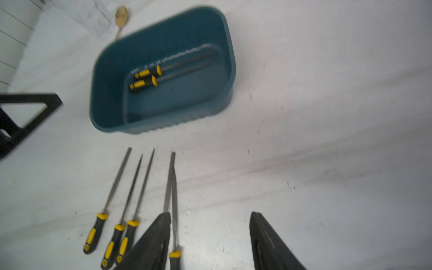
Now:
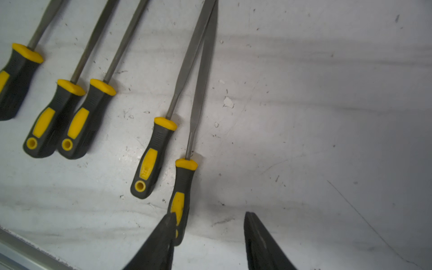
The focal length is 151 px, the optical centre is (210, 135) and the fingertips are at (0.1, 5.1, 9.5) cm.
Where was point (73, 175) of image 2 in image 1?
out of view
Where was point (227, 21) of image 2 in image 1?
[179, 175]
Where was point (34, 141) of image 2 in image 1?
[105, 261]
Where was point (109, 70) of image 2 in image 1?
[135, 213]
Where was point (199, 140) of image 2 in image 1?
[179, 237]
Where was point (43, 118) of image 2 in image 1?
[109, 247]
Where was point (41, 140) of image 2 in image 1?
[108, 260]
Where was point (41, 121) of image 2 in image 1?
[108, 250]
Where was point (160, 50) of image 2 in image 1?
[155, 196]
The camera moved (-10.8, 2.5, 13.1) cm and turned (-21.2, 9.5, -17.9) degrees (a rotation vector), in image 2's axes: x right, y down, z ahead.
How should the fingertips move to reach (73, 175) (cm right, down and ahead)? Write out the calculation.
Match in image 1: out of view, so can't triangulate
Depth ≈ 13.0 cm
Right of the camera = (x - centre x) × depth / focal length = (73 - 210) × 13.0 / 151 = -11.8 cm
Down from the camera = (y - centre y) × depth / focal length = (175 - 135) × 13.0 / 151 = 3.4 cm
From the fingertips = (right, down, depth) - fingertips = (-11.8, 3.4, 13.0) - (0.1, 5.1, 9.5) = (-11.9, -1.7, 3.5) cm
Between the fingers? no
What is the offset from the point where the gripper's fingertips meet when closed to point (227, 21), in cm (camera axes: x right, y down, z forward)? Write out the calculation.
Match in image 1: (179, 175)
Lens distortion: small, but non-square pixels can throw off triangulation
Depth ≈ 11.5 cm
Right of the camera ≈ 1.3 cm
Down from the camera ≈ -8.1 cm
From the fingertips = (right, down, depth) - fingertips = (1.3, -8.1, 11.5) - (0.1, 5.1, 9.5) = (1.2, -13.2, 2.0) cm
Between the fingers? no
